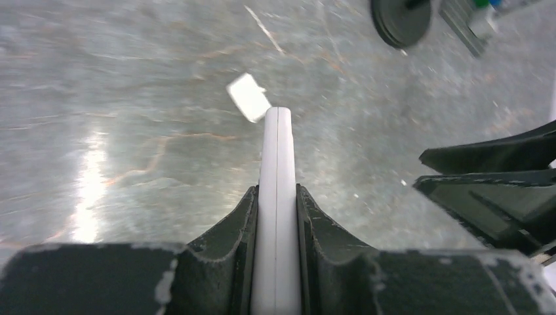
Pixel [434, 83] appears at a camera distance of 47.0 centimeters.
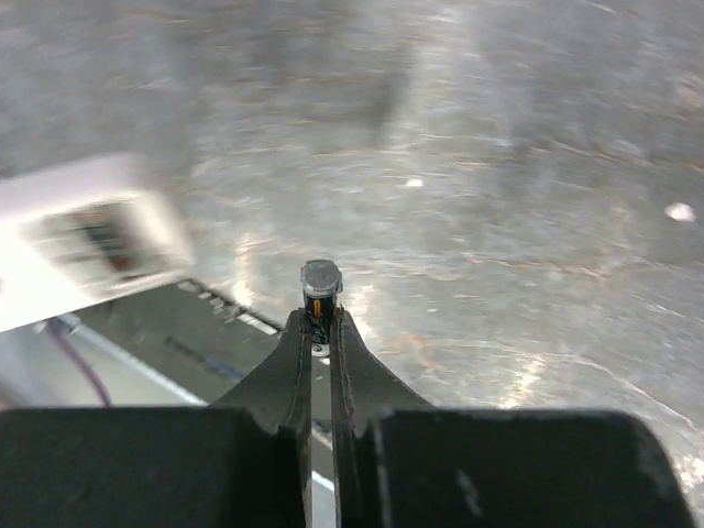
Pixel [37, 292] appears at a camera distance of 13.6 centimeters.
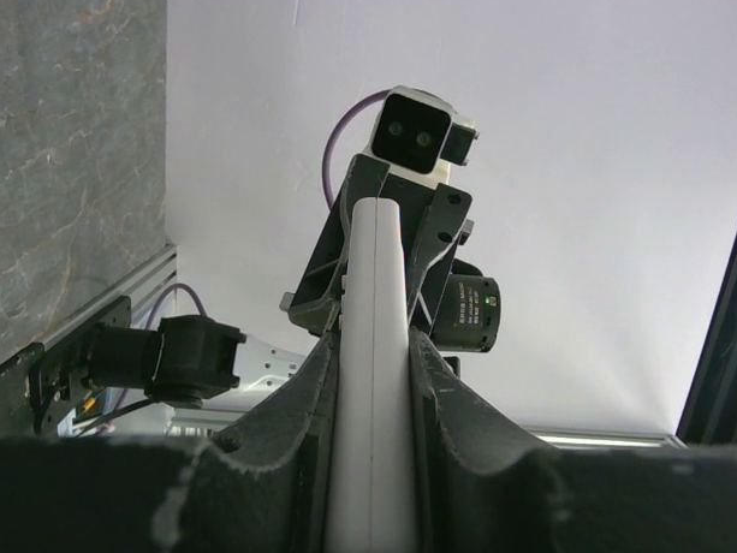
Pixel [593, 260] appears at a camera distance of 85.0 centimeters.
